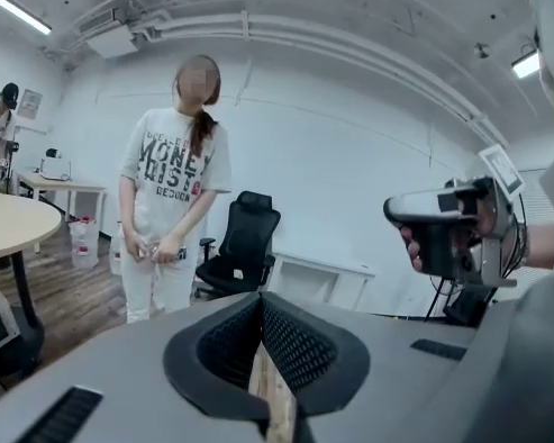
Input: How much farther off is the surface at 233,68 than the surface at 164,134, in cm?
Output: 132
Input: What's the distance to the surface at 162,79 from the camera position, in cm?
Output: 184
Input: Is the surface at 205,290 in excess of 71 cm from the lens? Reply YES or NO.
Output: YES
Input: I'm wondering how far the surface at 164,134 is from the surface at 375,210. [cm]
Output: 219
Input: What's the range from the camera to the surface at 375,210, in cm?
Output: 195
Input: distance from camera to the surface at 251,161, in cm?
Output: 195
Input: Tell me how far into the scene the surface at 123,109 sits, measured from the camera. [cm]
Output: 188
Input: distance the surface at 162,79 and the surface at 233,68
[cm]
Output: 123
